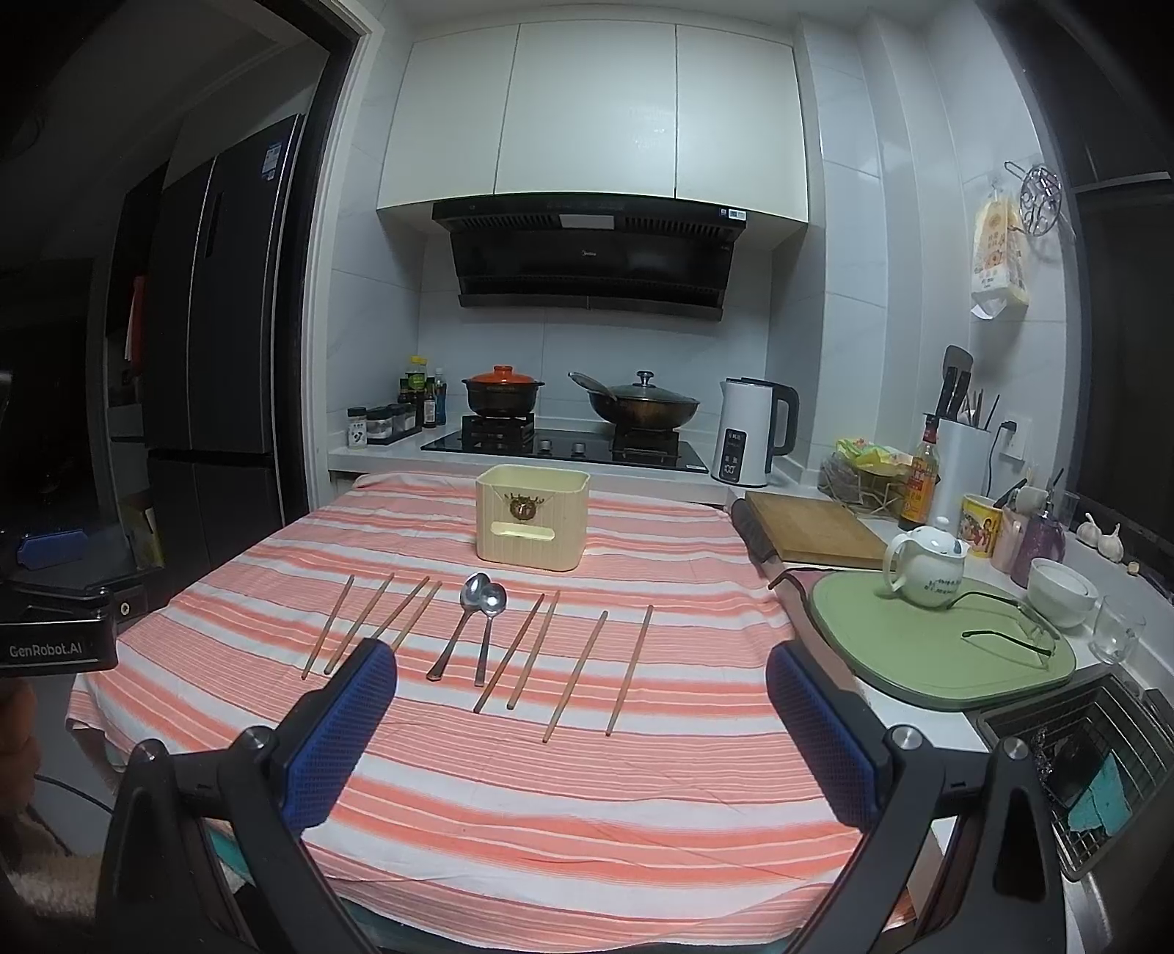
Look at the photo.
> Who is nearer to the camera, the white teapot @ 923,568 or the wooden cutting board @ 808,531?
The white teapot is closer to the camera.
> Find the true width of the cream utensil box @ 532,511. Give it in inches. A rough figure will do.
Maybe 6 in.
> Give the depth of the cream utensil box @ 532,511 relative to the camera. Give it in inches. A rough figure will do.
26 in.
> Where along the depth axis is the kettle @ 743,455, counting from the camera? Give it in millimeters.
It's about 971 mm away.
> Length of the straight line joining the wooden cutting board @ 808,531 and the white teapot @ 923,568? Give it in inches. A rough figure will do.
About 10 in.
